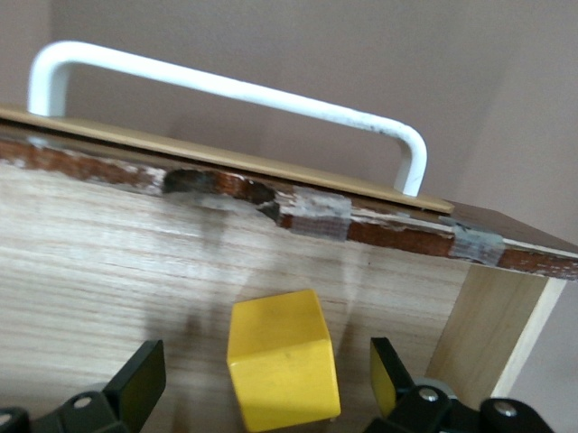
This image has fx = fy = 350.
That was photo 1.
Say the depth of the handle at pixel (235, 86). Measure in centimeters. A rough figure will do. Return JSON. {"answer_cm": 14}
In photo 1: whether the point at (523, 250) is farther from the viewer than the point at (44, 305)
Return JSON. {"answer": false}
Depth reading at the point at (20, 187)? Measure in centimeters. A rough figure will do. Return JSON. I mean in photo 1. {"answer_cm": 17}
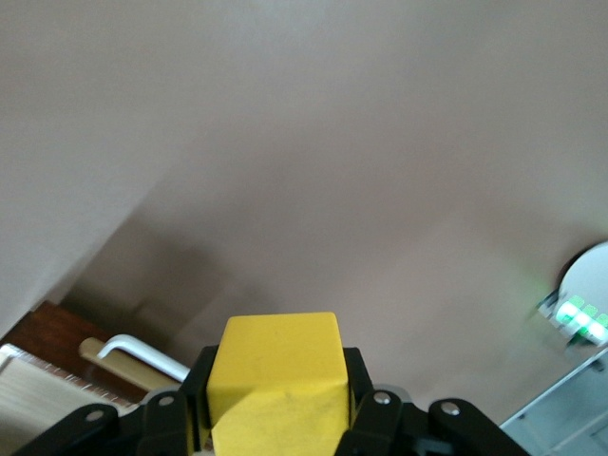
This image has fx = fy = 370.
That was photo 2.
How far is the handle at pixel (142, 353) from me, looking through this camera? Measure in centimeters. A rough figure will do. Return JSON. {"answer_cm": 41}
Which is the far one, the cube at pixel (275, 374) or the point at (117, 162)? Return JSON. {"answer": "point at (117, 162)"}
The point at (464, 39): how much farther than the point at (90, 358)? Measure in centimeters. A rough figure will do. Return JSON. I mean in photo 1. {"answer_cm": 7}
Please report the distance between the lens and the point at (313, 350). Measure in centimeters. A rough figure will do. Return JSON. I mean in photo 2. {"answer_cm": 14}
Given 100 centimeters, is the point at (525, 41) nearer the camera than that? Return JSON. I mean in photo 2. {"answer": true}
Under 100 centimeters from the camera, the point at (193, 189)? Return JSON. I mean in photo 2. {"answer": true}
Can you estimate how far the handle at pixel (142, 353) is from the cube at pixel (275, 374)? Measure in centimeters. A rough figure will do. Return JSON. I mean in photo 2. {"answer_cm": 34}
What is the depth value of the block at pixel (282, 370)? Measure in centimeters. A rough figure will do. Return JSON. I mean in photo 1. {"answer_cm": 16}
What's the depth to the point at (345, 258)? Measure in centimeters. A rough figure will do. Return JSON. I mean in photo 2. {"answer_cm": 56}
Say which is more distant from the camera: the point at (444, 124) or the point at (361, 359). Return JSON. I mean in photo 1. {"answer": "point at (444, 124)"}
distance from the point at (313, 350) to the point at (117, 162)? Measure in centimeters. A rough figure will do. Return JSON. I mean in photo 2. {"answer_cm": 43}
